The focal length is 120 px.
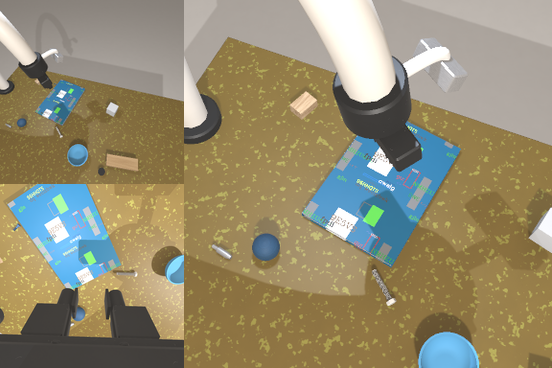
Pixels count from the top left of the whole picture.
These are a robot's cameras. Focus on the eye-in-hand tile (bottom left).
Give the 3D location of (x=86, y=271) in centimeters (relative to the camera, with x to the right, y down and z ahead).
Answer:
(-1.5, -1.1, 29.8)

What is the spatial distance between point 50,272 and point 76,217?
5.95 inches

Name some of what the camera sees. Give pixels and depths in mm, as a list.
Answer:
- bolt (127, 273): 310 mm
- book (66, 231): 259 mm
- ball (79, 314): 320 mm
- bowl (175, 270): 321 mm

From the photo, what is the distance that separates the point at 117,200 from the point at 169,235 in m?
0.156

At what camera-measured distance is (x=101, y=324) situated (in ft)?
1.263

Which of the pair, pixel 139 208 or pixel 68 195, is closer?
pixel 68 195

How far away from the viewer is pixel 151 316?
38.6cm

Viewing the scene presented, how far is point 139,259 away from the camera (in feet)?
1.007

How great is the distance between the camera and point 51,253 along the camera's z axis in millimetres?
275

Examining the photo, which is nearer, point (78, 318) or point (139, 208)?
point (139, 208)

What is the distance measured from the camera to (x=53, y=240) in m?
0.265

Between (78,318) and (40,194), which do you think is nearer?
(40,194)

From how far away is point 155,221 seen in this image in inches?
10.75

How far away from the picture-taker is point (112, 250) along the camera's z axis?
0.925ft

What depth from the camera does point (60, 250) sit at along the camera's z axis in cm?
27.4

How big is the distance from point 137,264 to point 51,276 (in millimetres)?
233

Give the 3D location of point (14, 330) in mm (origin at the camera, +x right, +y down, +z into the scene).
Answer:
(-250, 176, 372)

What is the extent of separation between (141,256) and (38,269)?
271 mm
